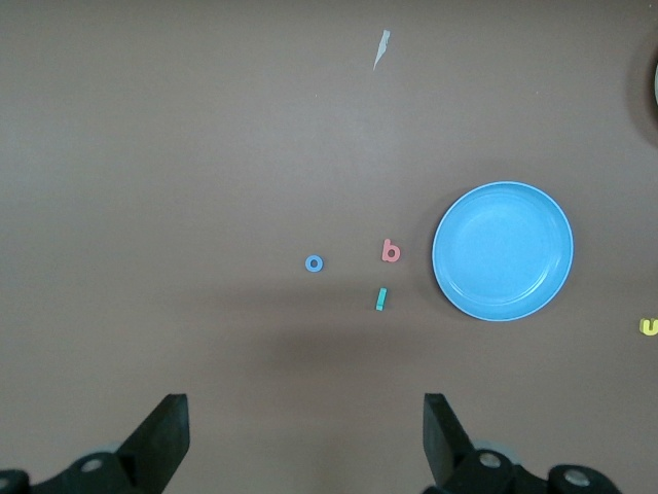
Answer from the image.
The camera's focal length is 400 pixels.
Prompt: The spot at pixel (x=291, y=336) from the spot at pixel (x=111, y=342), distance? [cm]
Response: 27.9 cm

Prompt: Range to the spot at pixel (x=557, y=20)? [cm]
Response: 53.8 cm

Prompt: I want to know how far the spot at pixel (x=297, y=269) is from the spot at pixel (x=557, y=20). [cm]
Response: 49.7 cm

Prompt: In this picture, how far from the camera is the spot at pixel (x=592, y=303)? [cm]
Response: 58.5 cm

Prompt: Depth reading at the spot at pixel (x=297, y=269)? [cm]
Response: 58.9 cm

Prompt: What's the z-distance of the spot at pixel (x=291, y=336) from the camera? [cm]
Response: 60.1 cm

Prompt: Determine whether the spot at pixel (x=116, y=292) is positioned at a distance of less than 90 cm from the camera. (Y/N)
Response: Y

Prompt: What depth would a depth sensor at the camera report for the spot at pixel (x=619, y=375)? [cm]
Response: 59.8 cm

